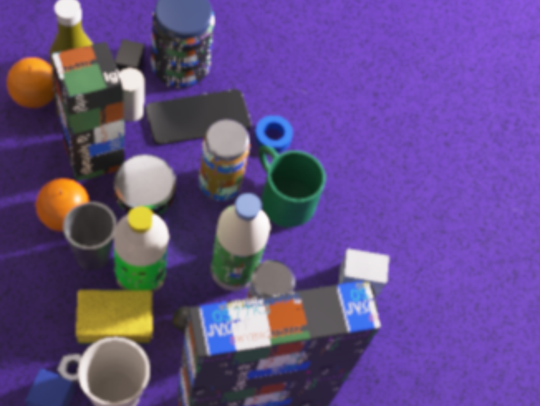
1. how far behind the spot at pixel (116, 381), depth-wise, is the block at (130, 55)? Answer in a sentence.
The difference in camera distance, the block at (130, 55) minus the spot at pixel (116, 381), is 0.20 meters.
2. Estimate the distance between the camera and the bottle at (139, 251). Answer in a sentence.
Looking through the camera, the bottle at (139, 251) is about 1.18 meters away.
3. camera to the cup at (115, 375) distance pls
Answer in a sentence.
The distance from the camera to the cup at (115, 375) is 1.23 meters.
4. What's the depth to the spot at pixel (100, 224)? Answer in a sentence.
The range from the camera to the spot at pixel (100, 224) is 1.28 meters.
